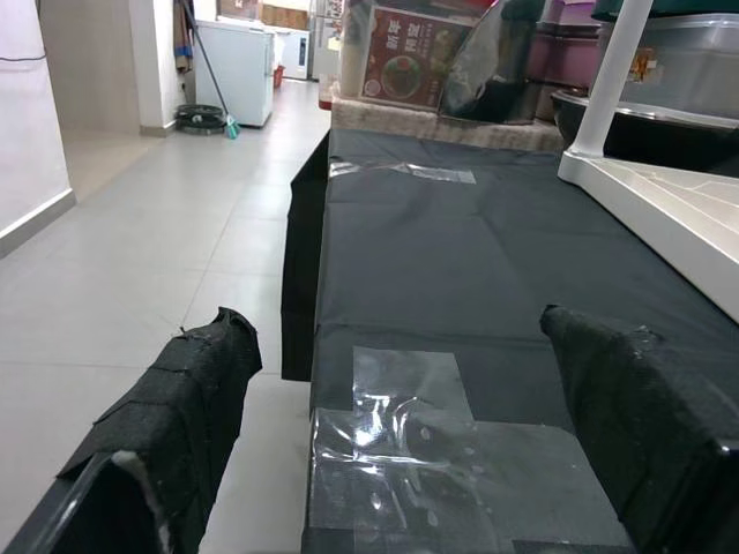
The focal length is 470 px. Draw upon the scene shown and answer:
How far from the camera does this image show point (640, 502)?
0.07 meters

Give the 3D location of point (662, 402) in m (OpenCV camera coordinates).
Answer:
(0.041, 0.017, 0.068)

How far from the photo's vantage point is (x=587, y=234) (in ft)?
1.52

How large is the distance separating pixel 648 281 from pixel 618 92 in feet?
1.16

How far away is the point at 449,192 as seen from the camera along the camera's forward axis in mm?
519

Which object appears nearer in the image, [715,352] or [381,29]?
[715,352]

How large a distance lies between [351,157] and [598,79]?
34.2 centimetres

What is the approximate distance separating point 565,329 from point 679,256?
1.280 feet

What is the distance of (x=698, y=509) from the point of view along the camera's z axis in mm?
62

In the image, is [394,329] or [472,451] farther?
[394,329]

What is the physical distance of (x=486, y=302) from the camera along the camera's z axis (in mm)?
318

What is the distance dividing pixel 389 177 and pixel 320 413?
0.38m

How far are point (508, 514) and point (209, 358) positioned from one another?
141mm

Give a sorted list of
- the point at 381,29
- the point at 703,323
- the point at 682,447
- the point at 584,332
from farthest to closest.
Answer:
the point at 381,29 → the point at 703,323 → the point at 584,332 → the point at 682,447

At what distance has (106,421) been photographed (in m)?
0.07

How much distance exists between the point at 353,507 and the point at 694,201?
516mm

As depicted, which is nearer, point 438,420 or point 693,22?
point 438,420

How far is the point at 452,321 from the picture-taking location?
0.960ft

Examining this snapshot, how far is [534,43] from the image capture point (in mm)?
1105

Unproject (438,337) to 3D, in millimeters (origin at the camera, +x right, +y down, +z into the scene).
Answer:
(35, 33, 274)

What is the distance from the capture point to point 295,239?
0.89 meters

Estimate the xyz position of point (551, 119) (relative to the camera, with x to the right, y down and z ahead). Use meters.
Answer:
(0.431, -0.394, 1.177)

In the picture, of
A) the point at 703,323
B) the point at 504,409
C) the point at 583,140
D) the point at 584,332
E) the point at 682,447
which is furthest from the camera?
the point at 583,140
